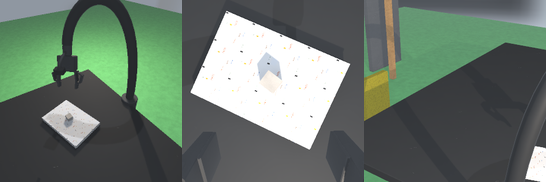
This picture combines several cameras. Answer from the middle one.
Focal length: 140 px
**Question:** How far are the fingers' ends from the block? Use m.
**Answer:** Approx. 0.144 metres

